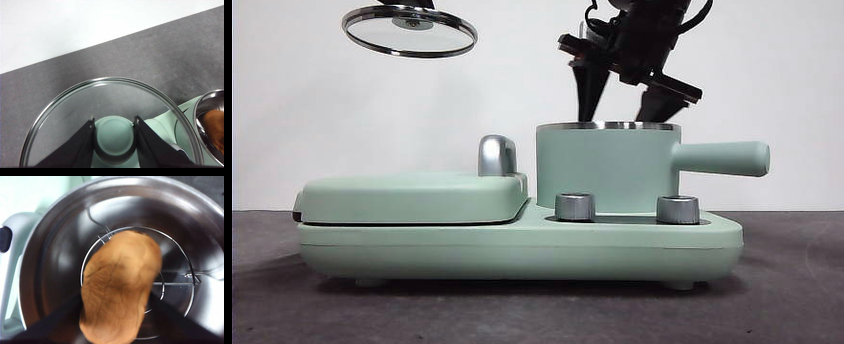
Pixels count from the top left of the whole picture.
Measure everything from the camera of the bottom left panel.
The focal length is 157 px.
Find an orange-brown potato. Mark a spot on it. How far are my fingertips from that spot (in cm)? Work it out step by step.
Where the fingertips would meet: pixel (116, 297), depth ~ 12.3 cm
Orange-brown potato: pixel (119, 288), depth ~ 9.7 cm
Ahead = object depth - fingertip depth = 9.7 - 12.3 = -2.6 cm
Right of the fingertips ~ 0.2 cm
Down from the fingertips ~ -1.2 cm
Distance = sqrt(ahead**2 + right**2 + down**2) = sqrt((-2.6)**2 + 0.2**2 + (-1.2)**2) = 2.9 cm
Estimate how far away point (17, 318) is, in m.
0.18
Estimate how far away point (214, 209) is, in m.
0.11
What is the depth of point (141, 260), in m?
0.10
